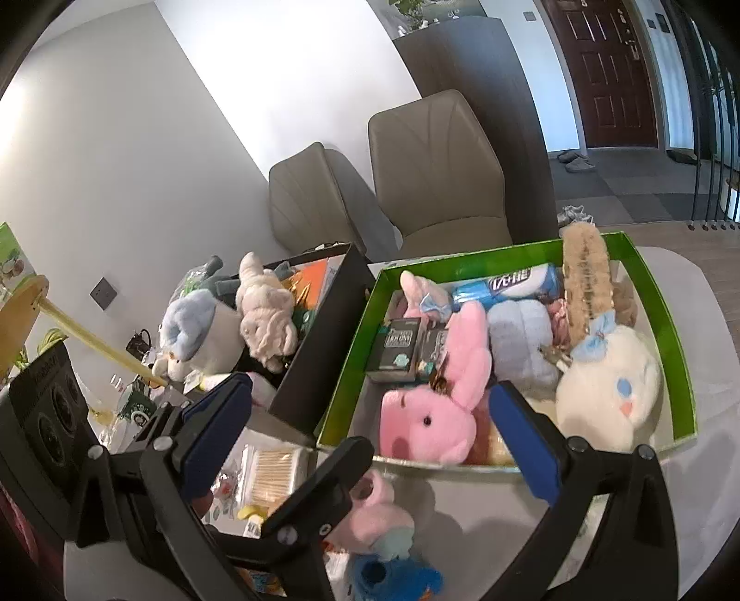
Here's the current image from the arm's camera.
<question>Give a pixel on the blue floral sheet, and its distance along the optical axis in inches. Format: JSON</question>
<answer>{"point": null, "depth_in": null}</answer>
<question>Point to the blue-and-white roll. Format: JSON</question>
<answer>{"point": [509, 285]}</answer>
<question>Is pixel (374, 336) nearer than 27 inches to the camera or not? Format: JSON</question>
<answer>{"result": true}</answer>
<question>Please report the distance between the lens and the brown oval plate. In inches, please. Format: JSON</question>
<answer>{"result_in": null}</answer>
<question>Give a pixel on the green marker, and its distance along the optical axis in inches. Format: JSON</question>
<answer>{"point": null, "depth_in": null}</answer>
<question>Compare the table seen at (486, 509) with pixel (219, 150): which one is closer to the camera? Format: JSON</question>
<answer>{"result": "table seen at (486, 509)"}</answer>
